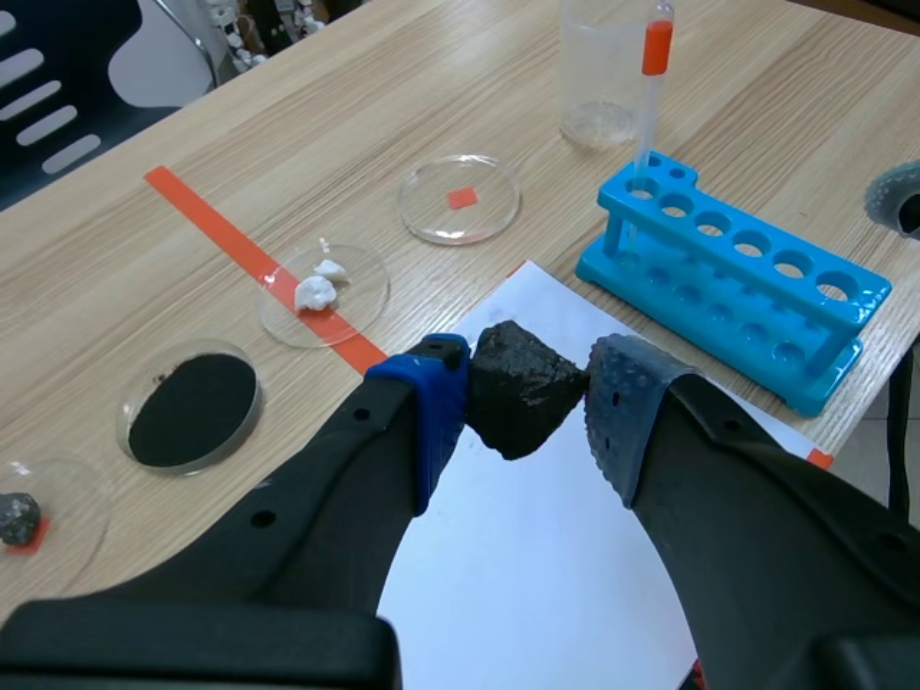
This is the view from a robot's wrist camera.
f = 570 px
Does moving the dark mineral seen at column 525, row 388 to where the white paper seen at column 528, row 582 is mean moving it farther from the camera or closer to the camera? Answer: farther
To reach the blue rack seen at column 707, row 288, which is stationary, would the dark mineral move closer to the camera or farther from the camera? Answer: farther
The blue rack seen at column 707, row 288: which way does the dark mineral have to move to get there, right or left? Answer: right
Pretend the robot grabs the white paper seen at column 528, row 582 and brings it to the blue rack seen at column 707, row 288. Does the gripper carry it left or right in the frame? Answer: right
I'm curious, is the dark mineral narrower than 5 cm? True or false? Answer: true
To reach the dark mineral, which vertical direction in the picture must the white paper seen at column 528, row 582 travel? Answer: up
